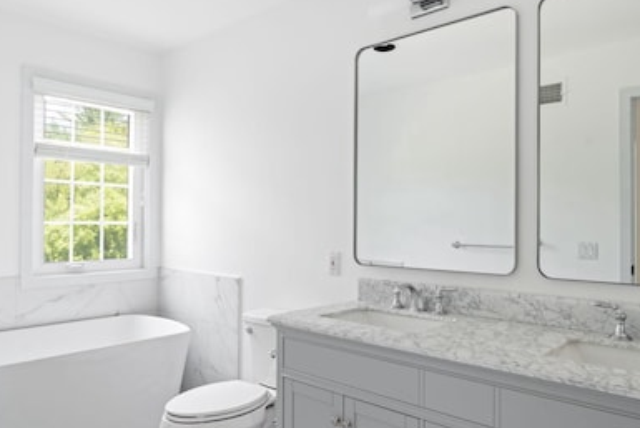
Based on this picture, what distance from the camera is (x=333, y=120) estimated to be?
264 centimetres

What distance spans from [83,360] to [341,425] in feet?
5.15

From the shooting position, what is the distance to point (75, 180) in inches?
139

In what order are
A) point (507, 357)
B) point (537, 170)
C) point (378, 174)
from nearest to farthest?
point (507, 357) → point (537, 170) → point (378, 174)

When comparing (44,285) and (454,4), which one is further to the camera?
(44,285)

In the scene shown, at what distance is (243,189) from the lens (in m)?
3.16

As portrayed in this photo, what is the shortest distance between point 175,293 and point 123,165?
1.00m

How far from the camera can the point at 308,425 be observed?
1.89 m

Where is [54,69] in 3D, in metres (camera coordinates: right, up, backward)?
(-1.71, 0.93, -3.35)

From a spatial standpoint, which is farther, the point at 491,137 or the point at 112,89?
the point at 112,89

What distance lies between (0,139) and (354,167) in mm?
2196

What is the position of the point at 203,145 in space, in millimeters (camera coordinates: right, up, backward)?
(-784, 459, -3487)

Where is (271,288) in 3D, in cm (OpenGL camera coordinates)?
(-28, -43, -295)

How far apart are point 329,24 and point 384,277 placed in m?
1.33

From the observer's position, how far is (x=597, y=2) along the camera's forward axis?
178 cm

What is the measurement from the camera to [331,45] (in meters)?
2.65

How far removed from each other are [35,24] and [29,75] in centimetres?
33

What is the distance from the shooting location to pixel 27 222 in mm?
3235

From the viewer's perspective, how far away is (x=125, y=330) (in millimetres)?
3540

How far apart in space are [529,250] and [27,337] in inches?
115

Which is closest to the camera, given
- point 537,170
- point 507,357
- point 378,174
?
point 507,357

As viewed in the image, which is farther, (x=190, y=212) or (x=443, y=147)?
(x=190, y=212)

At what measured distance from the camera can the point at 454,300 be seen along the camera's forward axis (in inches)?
83.3
